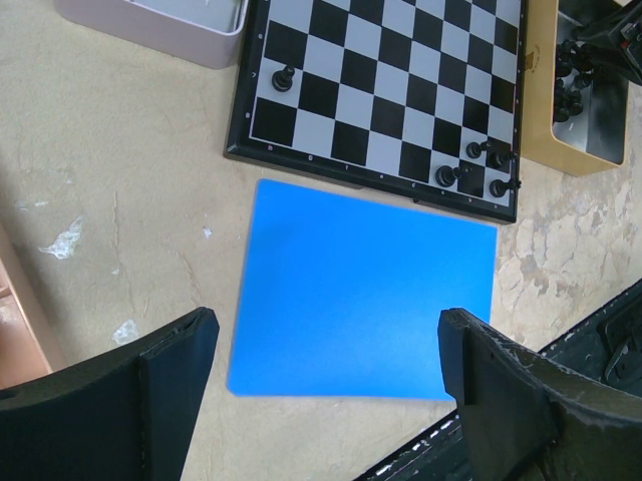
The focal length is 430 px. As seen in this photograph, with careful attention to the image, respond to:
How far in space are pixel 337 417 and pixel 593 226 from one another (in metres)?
0.37

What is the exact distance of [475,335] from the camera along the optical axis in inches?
4.53

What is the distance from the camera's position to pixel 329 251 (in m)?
0.35

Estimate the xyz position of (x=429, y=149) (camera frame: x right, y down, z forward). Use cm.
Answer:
(9.7, -8.0, 37.6)

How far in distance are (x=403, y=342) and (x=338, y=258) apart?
0.09m

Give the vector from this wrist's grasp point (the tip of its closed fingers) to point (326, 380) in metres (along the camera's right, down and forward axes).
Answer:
(0.001, 0.083, 0.188)

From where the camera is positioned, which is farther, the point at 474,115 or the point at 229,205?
the point at 474,115

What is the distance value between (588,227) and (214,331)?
0.48 metres

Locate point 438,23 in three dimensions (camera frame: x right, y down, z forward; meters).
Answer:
(0.109, -0.201, 0.391)

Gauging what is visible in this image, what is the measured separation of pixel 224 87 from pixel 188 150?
0.187 feet

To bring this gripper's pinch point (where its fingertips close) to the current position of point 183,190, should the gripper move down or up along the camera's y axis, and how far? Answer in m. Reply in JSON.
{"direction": "up", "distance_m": 0.061}

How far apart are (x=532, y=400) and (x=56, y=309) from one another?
28.8 cm

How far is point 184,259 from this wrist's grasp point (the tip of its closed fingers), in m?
0.19

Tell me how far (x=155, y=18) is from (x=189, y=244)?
145 millimetres

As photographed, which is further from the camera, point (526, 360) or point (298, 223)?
point (298, 223)

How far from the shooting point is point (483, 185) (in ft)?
1.30

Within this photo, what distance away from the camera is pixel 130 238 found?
0.979ft

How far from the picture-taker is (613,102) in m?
0.45

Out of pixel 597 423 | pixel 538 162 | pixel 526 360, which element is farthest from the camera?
pixel 538 162

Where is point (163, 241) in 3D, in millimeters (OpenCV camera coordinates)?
(-108, 0, 306)

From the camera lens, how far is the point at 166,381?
10.9 cm

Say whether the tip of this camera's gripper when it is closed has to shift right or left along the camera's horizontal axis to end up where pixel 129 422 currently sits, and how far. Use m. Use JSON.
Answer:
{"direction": "left", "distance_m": 0.044}

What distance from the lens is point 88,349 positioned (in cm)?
28.4

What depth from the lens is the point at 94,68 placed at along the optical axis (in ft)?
0.98

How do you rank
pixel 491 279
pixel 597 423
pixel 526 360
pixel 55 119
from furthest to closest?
pixel 491 279 > pixel 55 119 > pixel 526 360 > pixel 597 423

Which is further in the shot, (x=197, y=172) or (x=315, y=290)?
(x=315, y=290)

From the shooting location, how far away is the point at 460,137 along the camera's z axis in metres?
0.39
